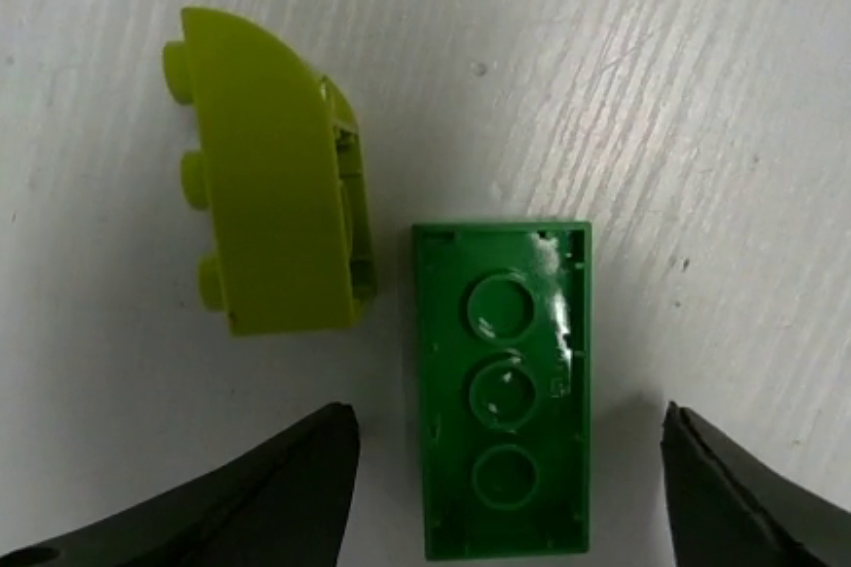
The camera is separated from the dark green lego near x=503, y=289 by 14 centimeters.
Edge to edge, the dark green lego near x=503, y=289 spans 3 centimeters.
